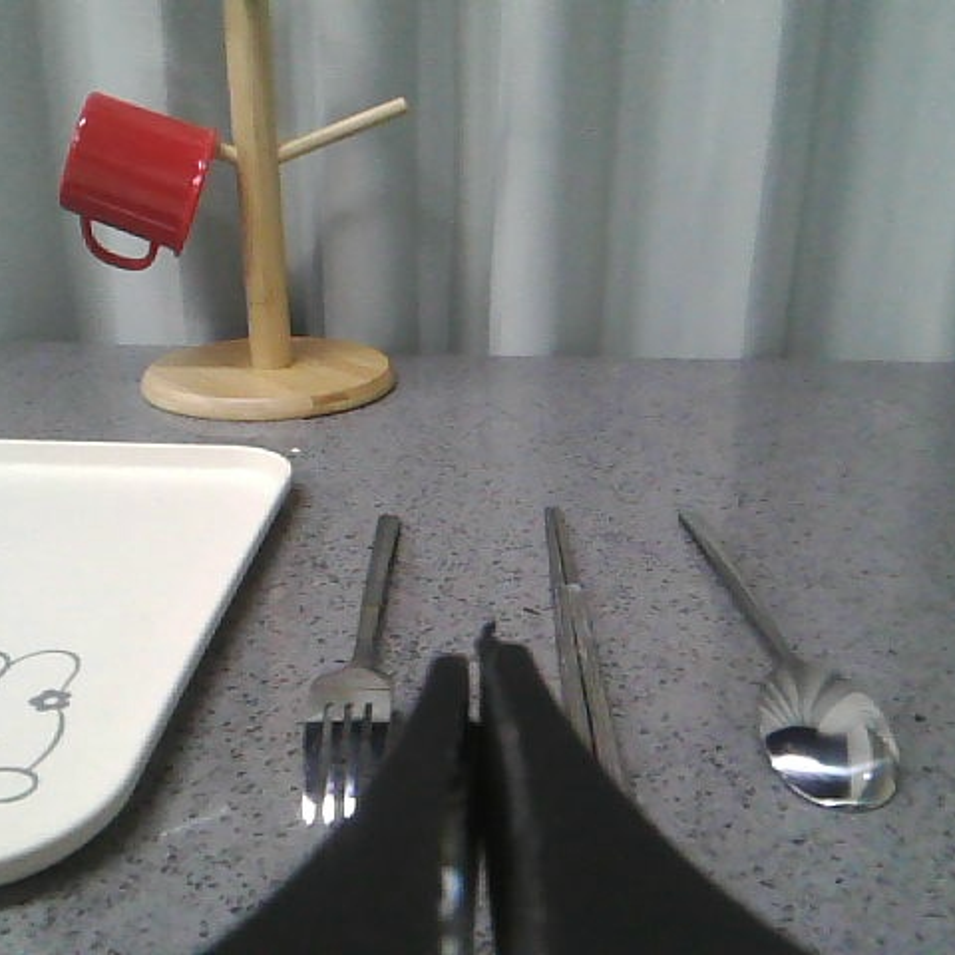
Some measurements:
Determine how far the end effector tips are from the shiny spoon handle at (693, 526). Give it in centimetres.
30.9 cm.
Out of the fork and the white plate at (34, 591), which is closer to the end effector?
The fork.
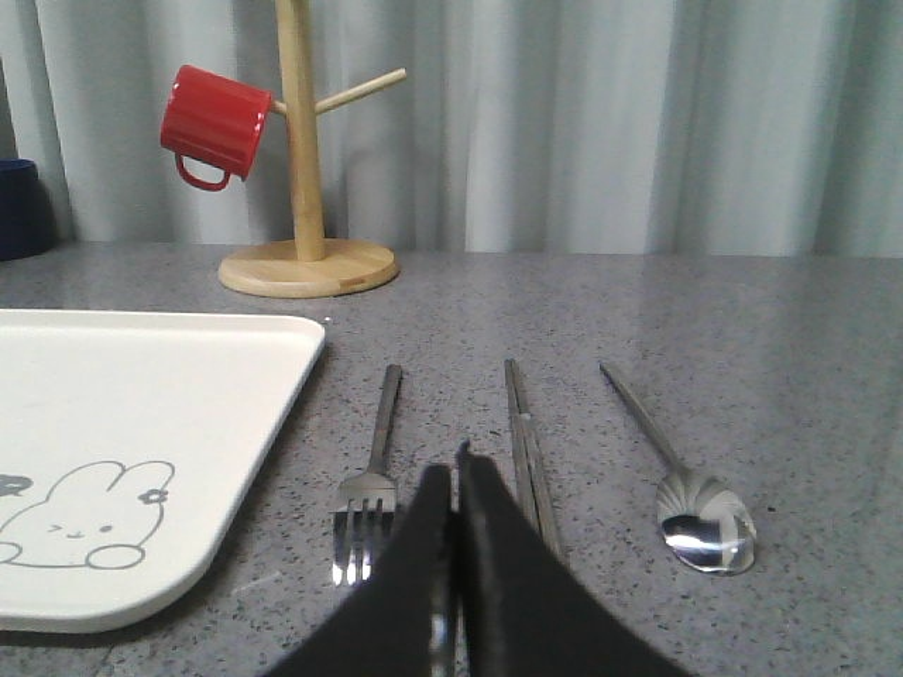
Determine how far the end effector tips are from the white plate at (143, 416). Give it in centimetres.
28.8 cm.
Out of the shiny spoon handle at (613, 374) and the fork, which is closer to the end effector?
The fork.
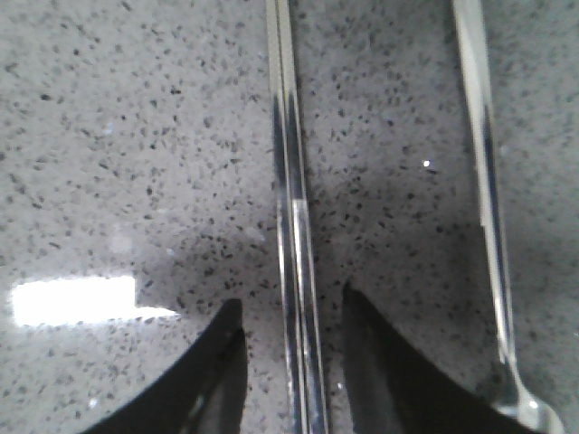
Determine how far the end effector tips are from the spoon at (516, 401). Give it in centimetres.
8.7 cm.
